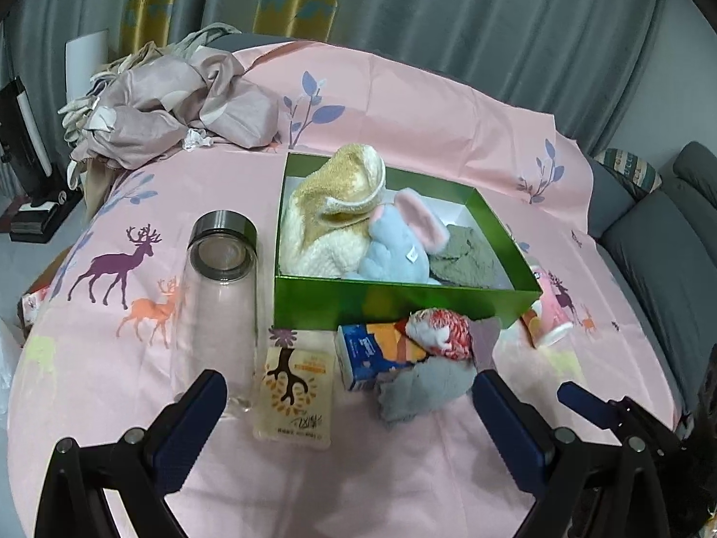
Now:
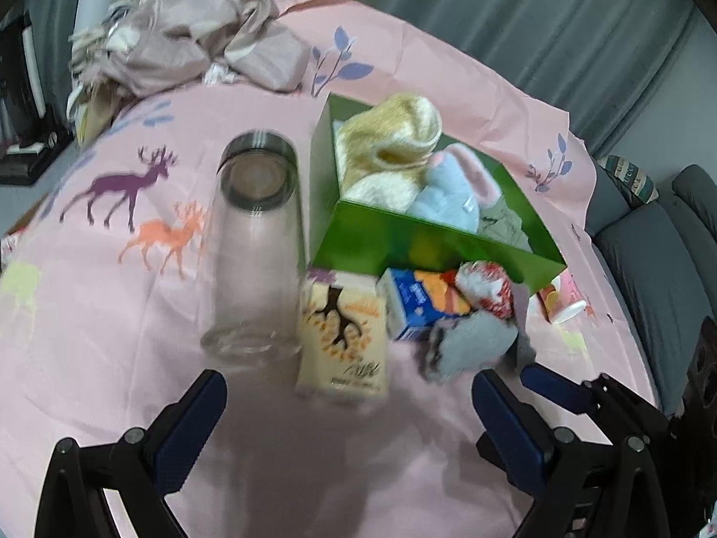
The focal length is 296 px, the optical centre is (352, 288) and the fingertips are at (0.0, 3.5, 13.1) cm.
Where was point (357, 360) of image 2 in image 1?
[301, 413]
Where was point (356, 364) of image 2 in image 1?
[299, 417]
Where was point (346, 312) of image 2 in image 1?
[295, 371]
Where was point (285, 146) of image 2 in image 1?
[243, 221]
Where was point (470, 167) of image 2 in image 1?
[418, 212]
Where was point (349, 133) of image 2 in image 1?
[302, 196]
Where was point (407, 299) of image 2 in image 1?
[355, 353]
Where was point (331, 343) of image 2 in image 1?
[279, 399]
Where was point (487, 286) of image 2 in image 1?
[433, 335]
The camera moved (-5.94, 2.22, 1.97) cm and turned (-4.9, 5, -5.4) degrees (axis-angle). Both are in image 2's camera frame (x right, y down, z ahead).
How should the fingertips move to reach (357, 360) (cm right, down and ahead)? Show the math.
In image 1: (301, 413)
Lens distortion: small
Without the rotation = (301, 413) rotated by (4.9, -5, 5.4) degrees = (266, 380)
Disparity in x = 266 - 357 = -91 px
Pixels from centre = 266 - 352 = -86 px
Depth = (focal length * move right - pixels from centre * move ahead) / disparity = (296 * (-5.94) - (-86) * 1.97) / (-91) = (-1758.24 - (-169.42)) / (-91) = -1588.82 / (-91) = 17.5 cm
Right of the camera = (x - centre x) * depth / focal length = (357 - 352) * 17.5 / 296 = 0.3 cm
Down from the camera = (y - centre y) * depth / focal length = (360 - 288) * 17.5 / 296 = 4.3 cm
From the fingertips = (right, down, depth) - fingertips = (0.3, 4.3, 17.5) - (0.0, 3.5, 13.1) = (0.3, 0.8, 4.4) cm
Is that point where the fingertips would close? no
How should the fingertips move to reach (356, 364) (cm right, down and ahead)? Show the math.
In image 1: (299, 417)
Lens distortion: small
Without the rotation = (299, 417) rotated by (4.9, -5, 5.4) degrees = (263, 384)
Disparity in x = 263 - 356 = -93 px
Pixels from centre = 263 - 352 = -89 px
Depth = (focal length * move right - pixels from centre * move ahead) / disparity = (296 * (-5.94) - (-89) * 1.97) / (-93) = (-1758.24 - (-175.33)) / (-93) = -1582.91 / (-93) = 17.0 cm
Right of the camera = (x - centre x) * depth / focal length = (356 - 352) * 17.0 / 296 = 0.2 cm
Down from the camera = (y - centre y) * depth / focal length = (364 - 288) * 17.0 / 296 = 4.4 cm
From the fingertips = (right, down, depth) - fingertips = (0.2, 4.4, 17.0) - (0.0, 3.5, 13.1) = (0.2, 0.9, 3.9) cm
Is that point where the fingertips would close? no
